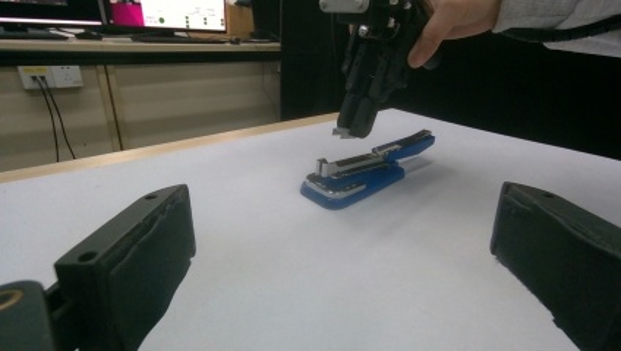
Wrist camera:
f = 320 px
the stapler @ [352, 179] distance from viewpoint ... 33.9 cm
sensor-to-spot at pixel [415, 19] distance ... 28.5 cm
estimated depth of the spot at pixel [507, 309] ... 21.1 cm
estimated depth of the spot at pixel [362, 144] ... 49.4 cm
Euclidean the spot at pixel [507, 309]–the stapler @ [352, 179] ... 17.7 cm
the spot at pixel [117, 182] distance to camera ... 33.3 cm
